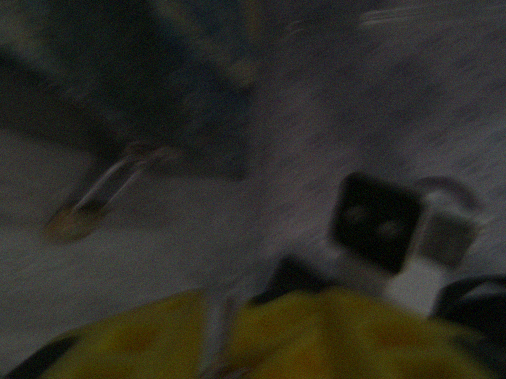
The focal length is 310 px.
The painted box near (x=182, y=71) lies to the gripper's left.
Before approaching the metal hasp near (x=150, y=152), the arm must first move 0.06 meters left and 0.01 meters up.
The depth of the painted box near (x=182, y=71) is 0.18 meters.
